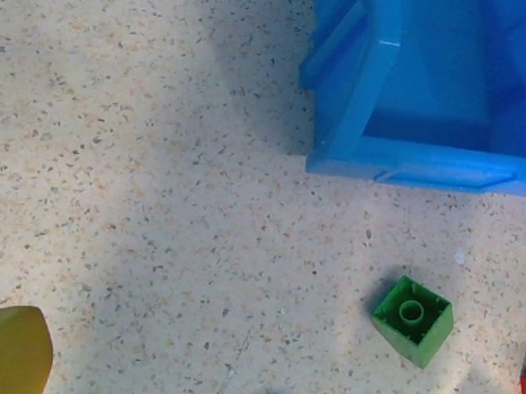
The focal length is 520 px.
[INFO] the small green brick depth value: 11in
